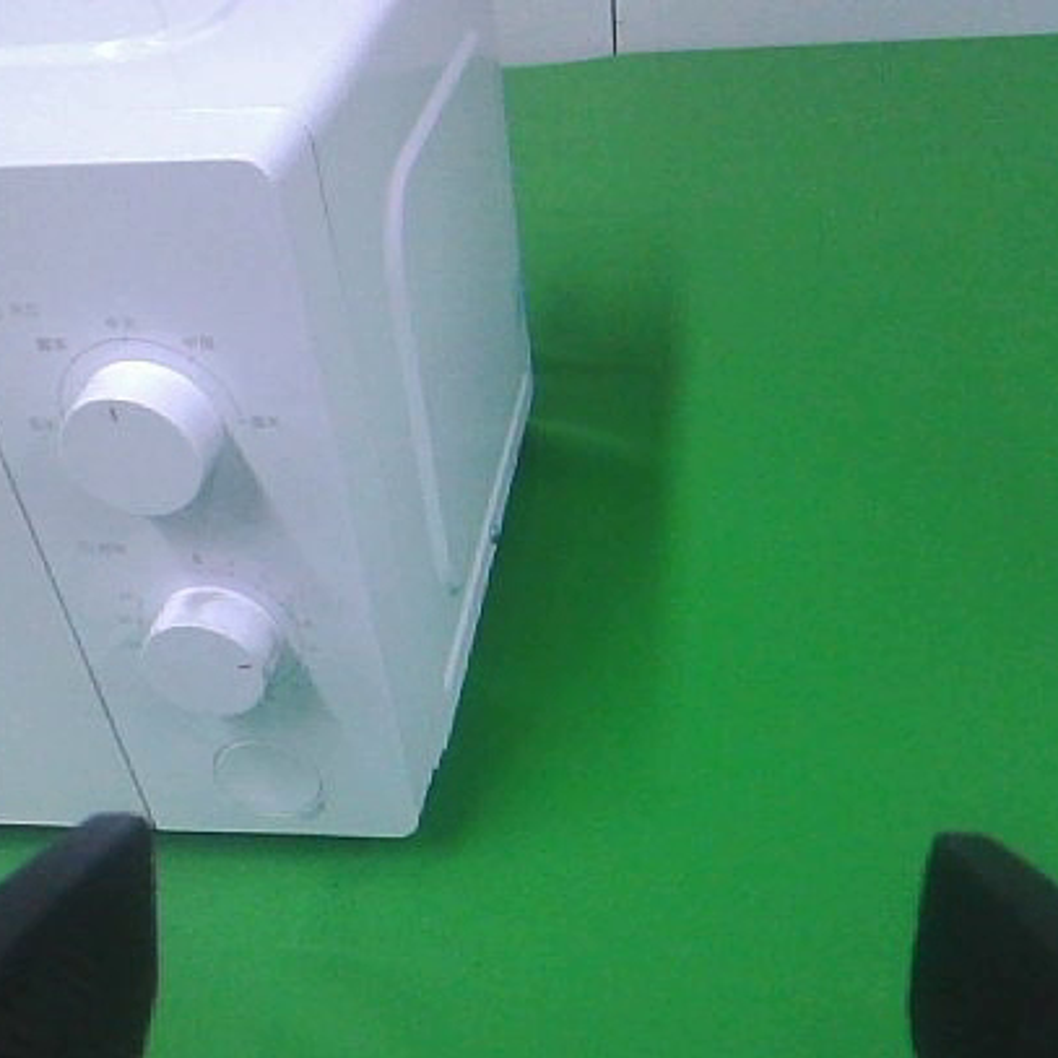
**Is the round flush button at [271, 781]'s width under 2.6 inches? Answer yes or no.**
yes

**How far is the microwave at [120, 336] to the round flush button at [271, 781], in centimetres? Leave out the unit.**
16.0

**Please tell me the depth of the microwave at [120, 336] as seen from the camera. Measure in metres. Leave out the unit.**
0.314

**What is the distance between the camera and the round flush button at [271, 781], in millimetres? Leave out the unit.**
414

